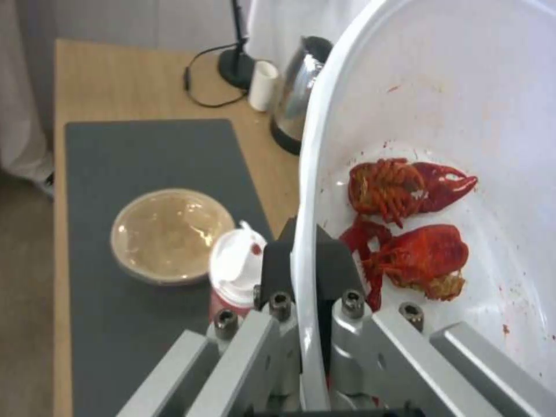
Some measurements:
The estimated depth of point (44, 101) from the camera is 138.8 centimeters.
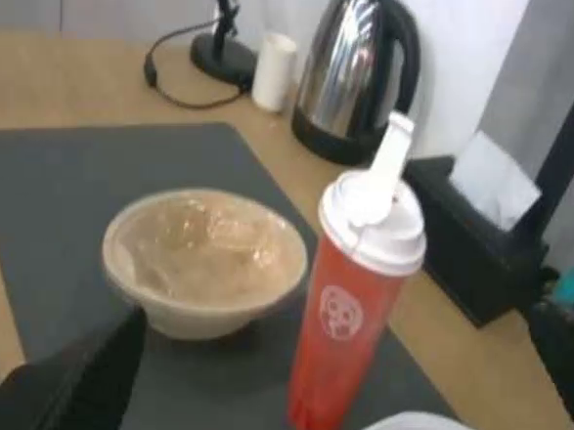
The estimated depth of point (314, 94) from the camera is 85.4 centimeters.
